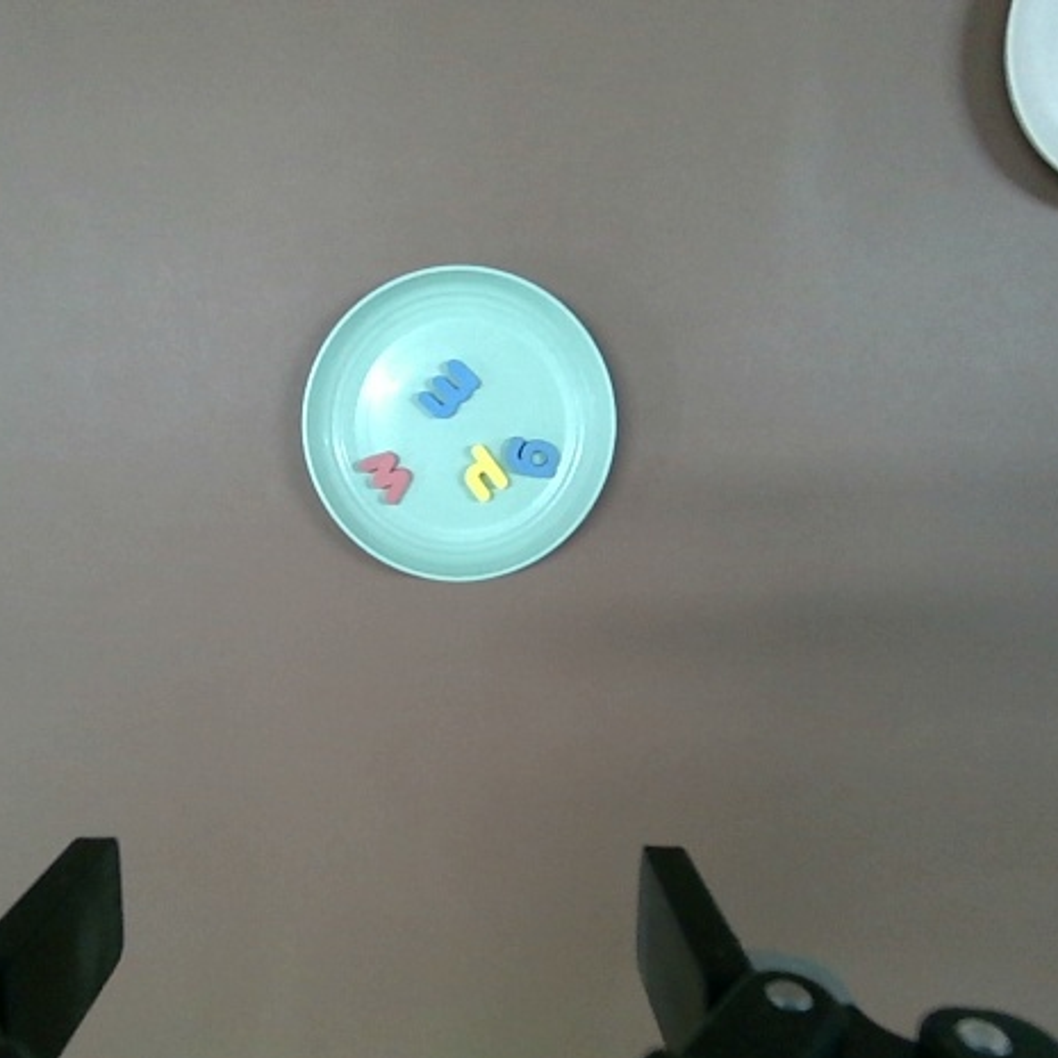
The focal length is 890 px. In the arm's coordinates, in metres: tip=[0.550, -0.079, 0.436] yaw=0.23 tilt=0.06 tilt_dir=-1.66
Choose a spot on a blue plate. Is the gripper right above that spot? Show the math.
Blue plate: at (458, 399)
Where the gripper would land: (433, 559)
Offset right in the picture ≈ 0.018 m
Offset up in the picture ≈ 0.104 m
Picture right, in the arm's axes = (cos(yaw), sin(yaw)) = (cos(0.23), sin(0.23)) = (0.974, 0.228)
Picture up, in the arm's axes = (-sin(yaw), cos(yaw)) = (-0.228, 0.974)
Move = offset right × picture right + offset up × picture up = 0.018 × (0.974, 0.228) + 0.104 × (-0.228, 0.974) = (-0.006, 0.105) m
Goal = tip + move = (0.550, -0.079) + (-0.006, 0.105) = (0.544, 0.026) m
Length of the move = √((-0.006)² + 0.105²) = 0.105 m
Lined up (within 0.02 m)? 0.105 ≥ 0.02, so no
